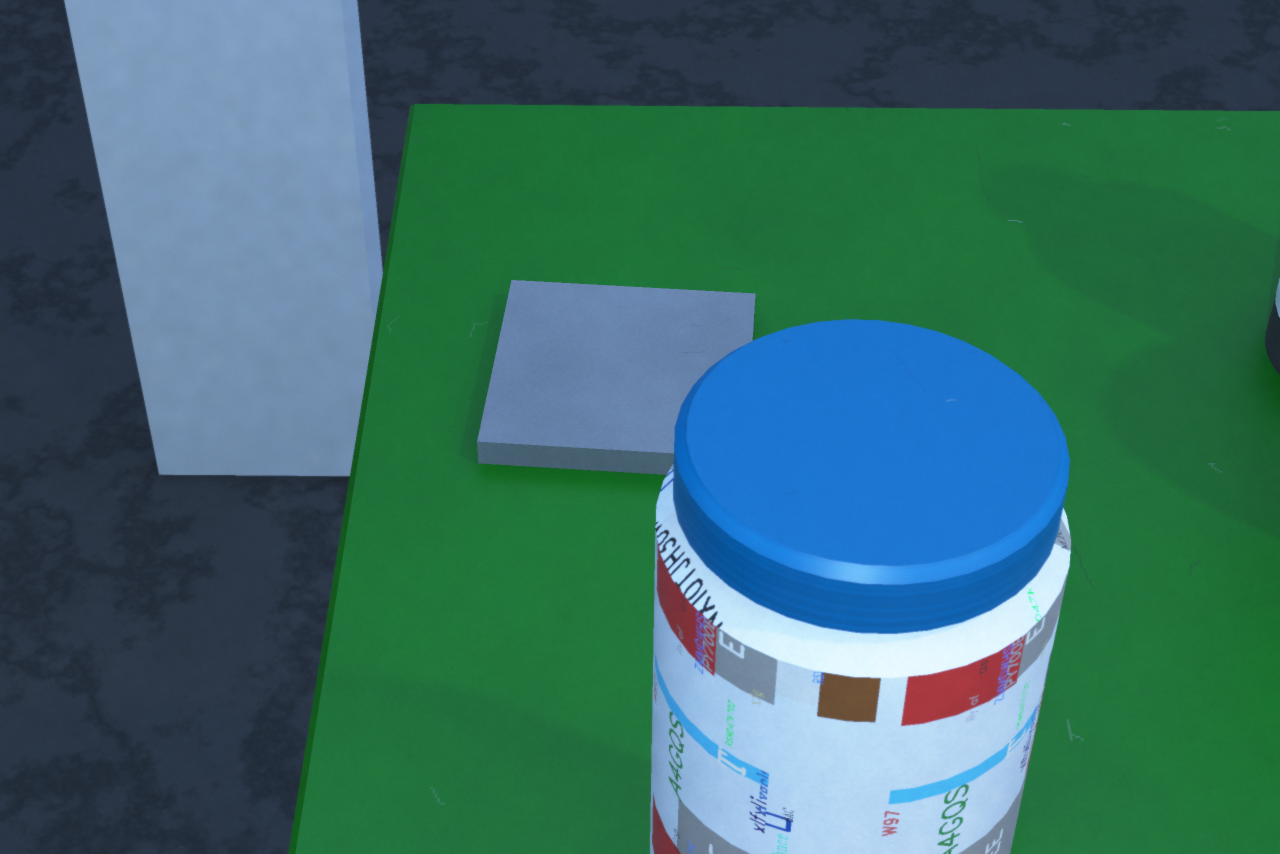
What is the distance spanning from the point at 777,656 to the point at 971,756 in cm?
4.2

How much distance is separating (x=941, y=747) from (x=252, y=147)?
130.3 cm

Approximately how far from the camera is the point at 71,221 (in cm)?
207.8

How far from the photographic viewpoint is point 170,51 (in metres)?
1.51

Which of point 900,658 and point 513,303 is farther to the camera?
point 513,303

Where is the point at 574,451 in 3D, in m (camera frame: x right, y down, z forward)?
(-0.018, 0.007, 0.550)

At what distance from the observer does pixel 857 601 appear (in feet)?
1.03

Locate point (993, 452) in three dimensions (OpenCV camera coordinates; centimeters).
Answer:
(5.7, 0.4, 33.2)

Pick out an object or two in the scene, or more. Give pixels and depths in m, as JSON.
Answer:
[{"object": "tile", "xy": [602, 372], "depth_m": 0.573}]

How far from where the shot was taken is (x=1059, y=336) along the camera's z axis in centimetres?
59.9

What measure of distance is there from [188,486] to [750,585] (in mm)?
1518

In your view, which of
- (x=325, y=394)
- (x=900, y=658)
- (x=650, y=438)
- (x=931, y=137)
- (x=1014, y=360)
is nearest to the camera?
(x=900, y=658)

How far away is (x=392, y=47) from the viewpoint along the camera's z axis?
2.34 metres

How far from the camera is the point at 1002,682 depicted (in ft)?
1.09

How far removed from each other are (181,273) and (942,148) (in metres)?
1.08

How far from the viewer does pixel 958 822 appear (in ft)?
1.16

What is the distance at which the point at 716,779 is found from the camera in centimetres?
35.4

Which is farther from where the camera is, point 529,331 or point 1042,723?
point 529,331
